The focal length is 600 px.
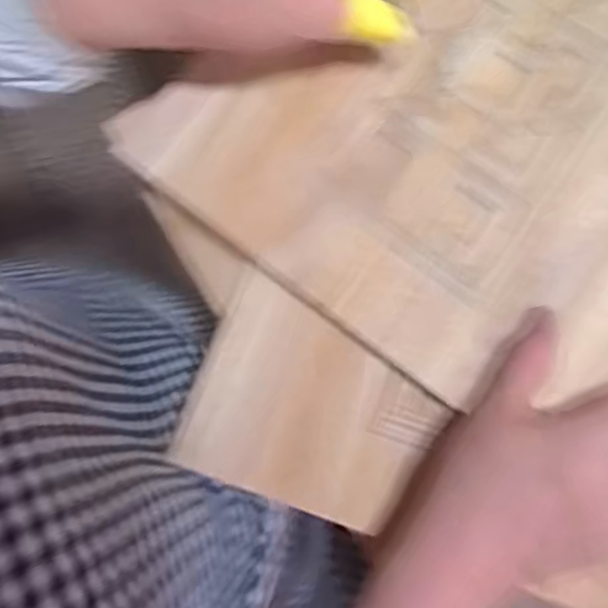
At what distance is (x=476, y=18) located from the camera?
13.25 inches

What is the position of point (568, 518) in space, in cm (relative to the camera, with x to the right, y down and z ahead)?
(12.7, 9.9, 29.1)

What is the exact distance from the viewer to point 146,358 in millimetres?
406

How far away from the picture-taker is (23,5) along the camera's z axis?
0.970 feet

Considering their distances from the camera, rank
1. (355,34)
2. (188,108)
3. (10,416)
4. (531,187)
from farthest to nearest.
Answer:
1. (188,108)
2. (531,187)
3. (355,34)
4. (10,416)

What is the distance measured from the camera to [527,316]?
318mm

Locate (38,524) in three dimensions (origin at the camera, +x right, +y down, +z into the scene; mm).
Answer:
(-77, 63, 234)

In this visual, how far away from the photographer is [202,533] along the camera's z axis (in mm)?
387

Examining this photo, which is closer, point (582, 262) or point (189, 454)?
point (582, 262)

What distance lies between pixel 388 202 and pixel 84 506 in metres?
0.194

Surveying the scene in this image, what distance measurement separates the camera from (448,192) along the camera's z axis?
0.335 metres

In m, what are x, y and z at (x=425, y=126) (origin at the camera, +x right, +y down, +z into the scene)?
(0.073, -0.106, 0.341)

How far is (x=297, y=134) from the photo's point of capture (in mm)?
353

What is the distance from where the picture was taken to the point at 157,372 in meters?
0.408

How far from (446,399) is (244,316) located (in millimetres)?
126

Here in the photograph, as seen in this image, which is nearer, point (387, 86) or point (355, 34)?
point (355, 34)

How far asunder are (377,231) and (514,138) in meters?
0.099

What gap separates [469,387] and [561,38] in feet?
0.714

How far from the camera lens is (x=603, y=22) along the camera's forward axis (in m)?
0.319

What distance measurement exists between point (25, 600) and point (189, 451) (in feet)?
0.507

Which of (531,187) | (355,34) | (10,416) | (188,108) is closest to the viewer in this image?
(10,416)

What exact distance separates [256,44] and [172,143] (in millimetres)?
92
